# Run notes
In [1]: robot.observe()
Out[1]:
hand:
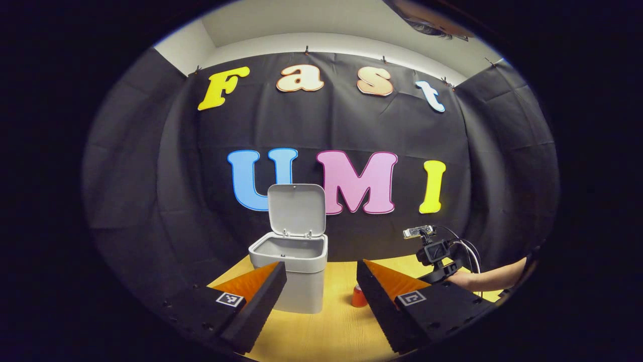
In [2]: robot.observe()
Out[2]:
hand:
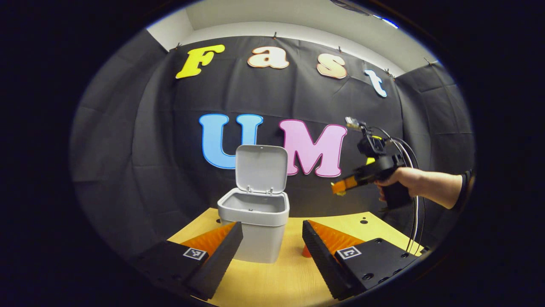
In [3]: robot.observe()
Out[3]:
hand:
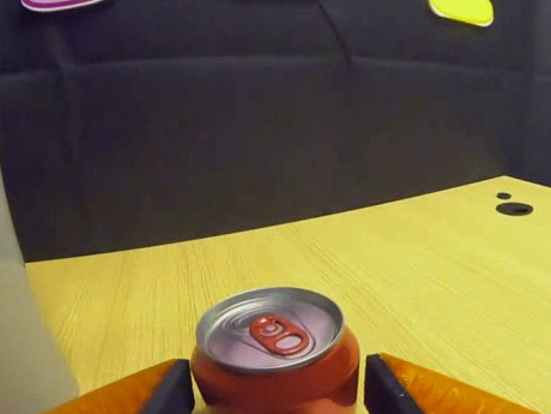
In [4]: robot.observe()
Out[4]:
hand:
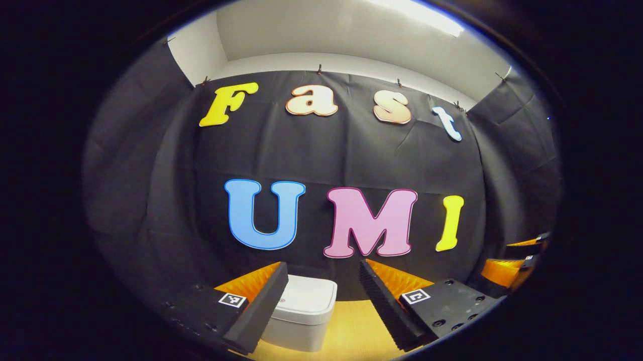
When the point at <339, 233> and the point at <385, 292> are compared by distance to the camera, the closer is the point at <385, 292>.
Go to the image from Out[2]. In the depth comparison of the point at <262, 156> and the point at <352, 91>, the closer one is the point at <262, 156>.
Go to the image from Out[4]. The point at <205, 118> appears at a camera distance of 24.6 in.
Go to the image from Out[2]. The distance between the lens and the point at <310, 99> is 25.0 in.
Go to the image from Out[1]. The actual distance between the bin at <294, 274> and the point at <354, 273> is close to 18.2 in.
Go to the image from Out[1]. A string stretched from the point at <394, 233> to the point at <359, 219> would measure 8.6 in.
